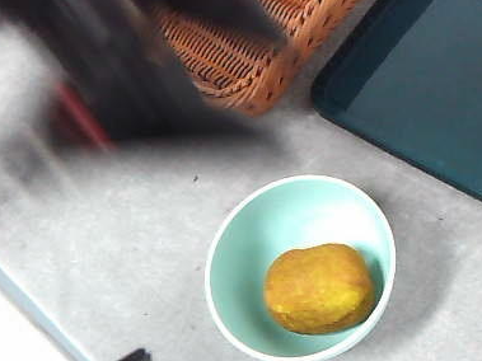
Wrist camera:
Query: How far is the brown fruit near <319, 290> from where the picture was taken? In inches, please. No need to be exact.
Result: About 14 inches.
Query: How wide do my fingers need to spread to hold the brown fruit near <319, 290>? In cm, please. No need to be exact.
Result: It measures about 7 centimetres.
